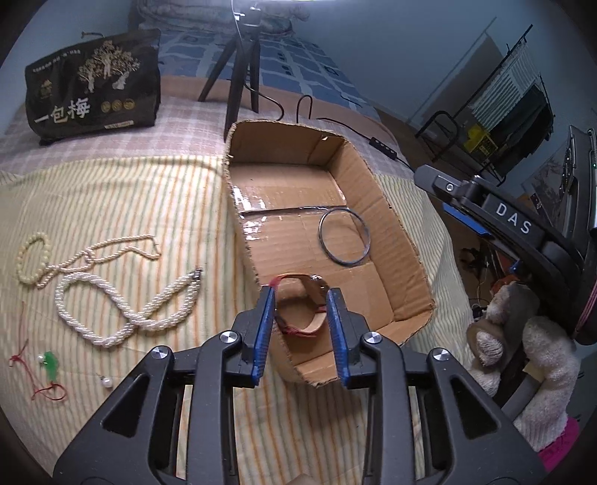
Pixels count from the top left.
Prompt: From where the camera is, is the cardboard box at (407, 239) the more distant one compared to pixel (317, 134)? Answer yes or no.
Response: No.

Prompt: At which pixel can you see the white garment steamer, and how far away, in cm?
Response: Not visible.

